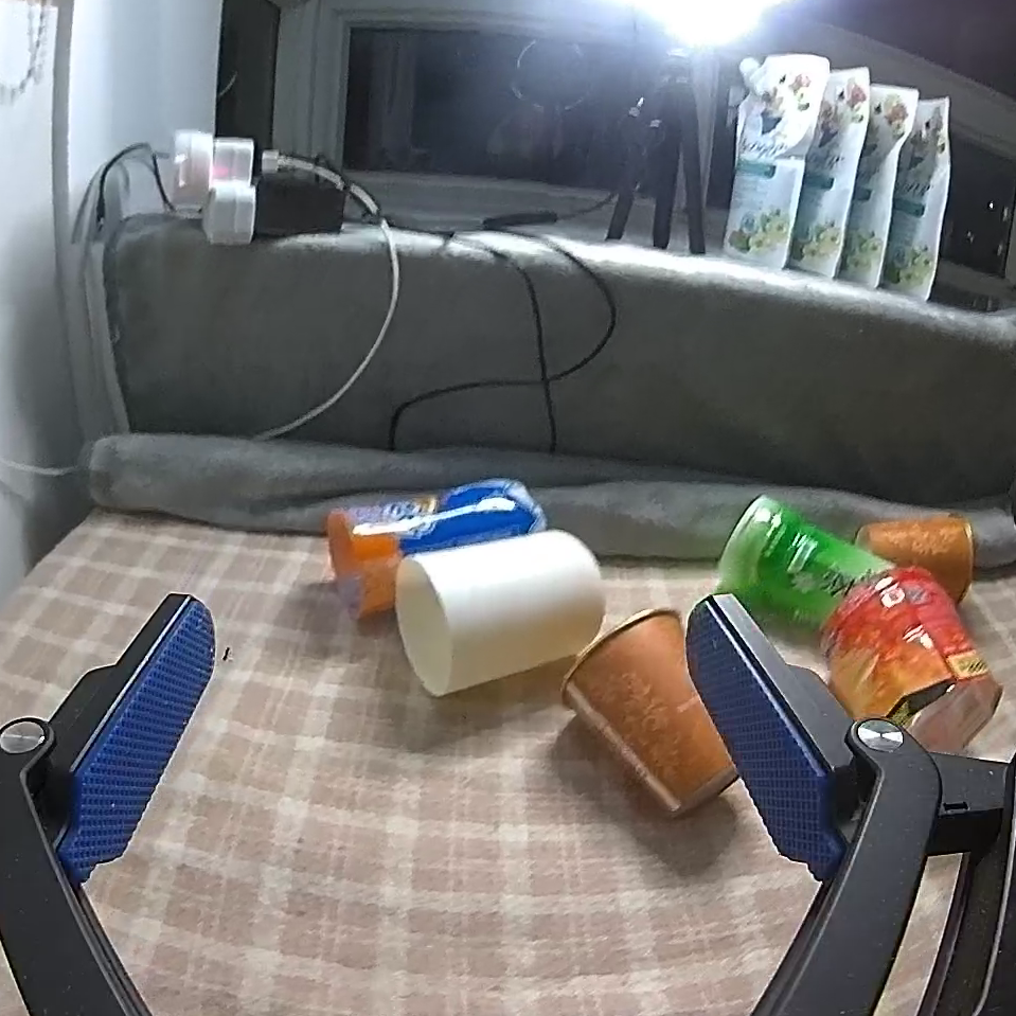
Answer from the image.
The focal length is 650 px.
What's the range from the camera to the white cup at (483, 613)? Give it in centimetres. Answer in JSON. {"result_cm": 30.1}
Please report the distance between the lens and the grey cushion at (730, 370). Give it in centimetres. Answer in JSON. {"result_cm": 44.5}
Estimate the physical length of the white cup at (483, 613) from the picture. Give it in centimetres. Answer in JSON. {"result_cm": 11.1}
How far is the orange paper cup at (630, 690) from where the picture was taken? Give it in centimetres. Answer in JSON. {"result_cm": 26.6}
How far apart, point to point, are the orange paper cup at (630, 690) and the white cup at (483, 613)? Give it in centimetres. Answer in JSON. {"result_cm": 7.9}
